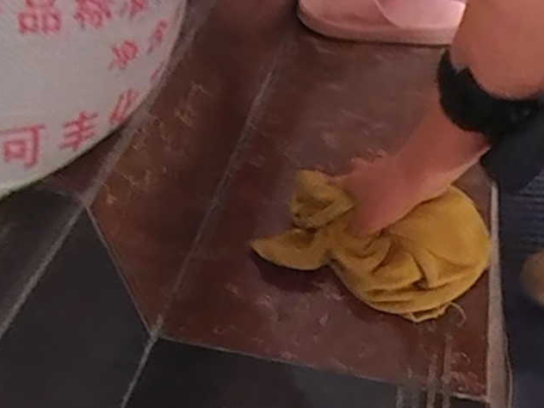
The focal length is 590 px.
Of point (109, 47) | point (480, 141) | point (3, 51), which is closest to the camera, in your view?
point (3, 51)

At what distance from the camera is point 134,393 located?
49.1 centimetres

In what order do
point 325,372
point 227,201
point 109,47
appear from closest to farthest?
point 109,47 → point 325,372 → point 227,201

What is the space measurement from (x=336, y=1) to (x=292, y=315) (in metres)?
0.501

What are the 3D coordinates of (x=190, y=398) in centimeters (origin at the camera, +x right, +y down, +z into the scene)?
(-6.7, 16.1, 48.5)

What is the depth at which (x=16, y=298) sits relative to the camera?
13.71 inches

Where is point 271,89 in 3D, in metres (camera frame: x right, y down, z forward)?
(-0.001, -0.158, 0.816)

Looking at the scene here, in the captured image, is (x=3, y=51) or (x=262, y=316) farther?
(x=262, y=316)

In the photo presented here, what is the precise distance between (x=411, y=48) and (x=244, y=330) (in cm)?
48.0

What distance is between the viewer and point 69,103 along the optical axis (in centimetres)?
33.3

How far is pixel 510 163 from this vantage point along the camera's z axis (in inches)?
16.38

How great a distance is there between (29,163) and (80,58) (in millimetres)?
85

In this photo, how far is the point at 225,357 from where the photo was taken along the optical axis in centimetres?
50.7

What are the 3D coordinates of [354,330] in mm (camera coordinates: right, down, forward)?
(72, 111, 516)

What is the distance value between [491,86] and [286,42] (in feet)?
1.639

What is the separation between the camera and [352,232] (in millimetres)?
536

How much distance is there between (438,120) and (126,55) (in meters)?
0.237

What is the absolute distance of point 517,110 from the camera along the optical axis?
40.3 centimetres

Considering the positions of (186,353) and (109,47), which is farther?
(186,353)

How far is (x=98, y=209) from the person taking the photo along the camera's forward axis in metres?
0.420

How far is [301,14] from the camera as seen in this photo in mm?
853

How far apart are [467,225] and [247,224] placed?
9.46 inches

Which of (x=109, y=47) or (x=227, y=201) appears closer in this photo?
(x=109, y=47)
